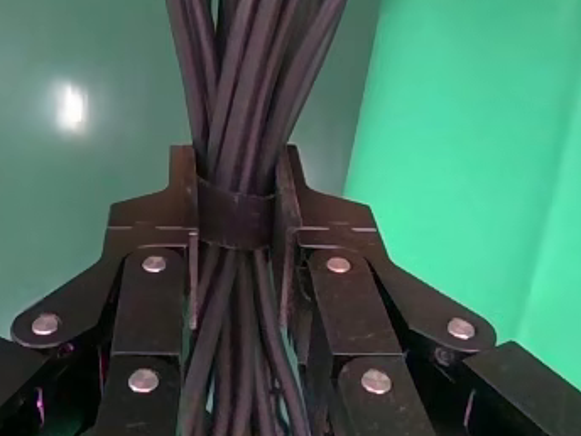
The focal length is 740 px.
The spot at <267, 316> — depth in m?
0.158
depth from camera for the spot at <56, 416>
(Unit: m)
0.103
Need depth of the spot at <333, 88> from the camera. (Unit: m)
0.422
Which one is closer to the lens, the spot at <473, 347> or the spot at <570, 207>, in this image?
spot at <473, 347>
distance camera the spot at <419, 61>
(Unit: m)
0.392
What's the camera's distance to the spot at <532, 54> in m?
0.362
